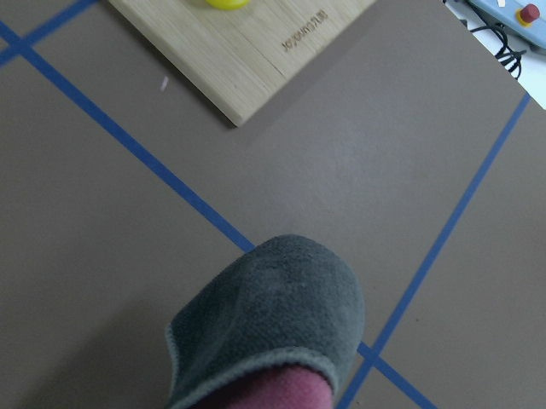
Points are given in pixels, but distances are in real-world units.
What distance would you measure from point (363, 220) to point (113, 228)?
0.222 m

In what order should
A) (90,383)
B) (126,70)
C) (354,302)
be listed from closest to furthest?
1. (354,302)
2. (90,383)
3. (126,70)

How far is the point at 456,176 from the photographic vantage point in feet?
1.412

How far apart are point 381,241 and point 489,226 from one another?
0.465ft

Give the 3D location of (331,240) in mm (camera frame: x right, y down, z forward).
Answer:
(53, 35, 362)

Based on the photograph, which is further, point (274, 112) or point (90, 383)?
point (274, 112)

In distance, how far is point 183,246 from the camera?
31.7cm

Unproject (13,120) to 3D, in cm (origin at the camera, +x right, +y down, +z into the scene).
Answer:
(-19.6, -6.2, 29.5)

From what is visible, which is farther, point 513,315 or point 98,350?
point 513,315

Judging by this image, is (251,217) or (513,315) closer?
(251,217)

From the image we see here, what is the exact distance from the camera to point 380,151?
15.87 inches

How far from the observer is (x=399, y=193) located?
1.312 ft

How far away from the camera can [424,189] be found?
1.350 feet

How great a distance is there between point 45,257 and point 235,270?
165 millimetres

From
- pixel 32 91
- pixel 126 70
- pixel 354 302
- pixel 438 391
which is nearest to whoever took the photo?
pixel 354 302

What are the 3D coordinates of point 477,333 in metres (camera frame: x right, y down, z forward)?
(0.204, 0.131, 0.395)

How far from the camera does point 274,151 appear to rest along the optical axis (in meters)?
0.363

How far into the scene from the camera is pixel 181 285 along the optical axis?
31.0cm

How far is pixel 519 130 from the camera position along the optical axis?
0.481m

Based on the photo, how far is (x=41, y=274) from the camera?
0.279m

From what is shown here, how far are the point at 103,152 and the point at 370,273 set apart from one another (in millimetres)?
255

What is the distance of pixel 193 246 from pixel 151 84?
0.143 metres

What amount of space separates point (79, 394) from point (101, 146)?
182 millimetres
